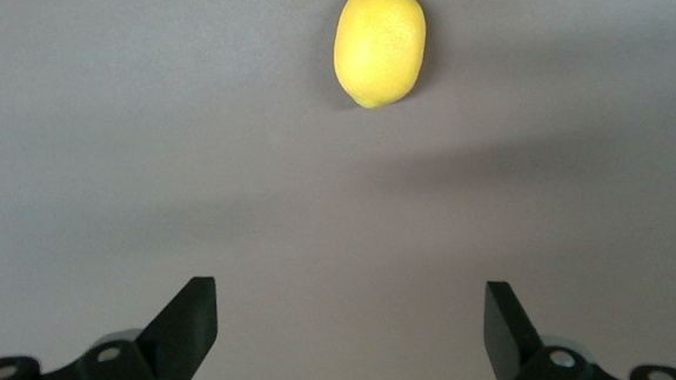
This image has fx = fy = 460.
Along the gripper's pointing direction, would the lemon lie beyond a 33 cm advance? Reply YES or NO.
=> NO
As viewed from the wrist camera, by how much is the lemon above or below the gripper's line? Measure in cm. Digits only. Use signs: + is up.
=> 10.8
The lemon — left of the gripper or not? Reply YES or NO.
=> NO
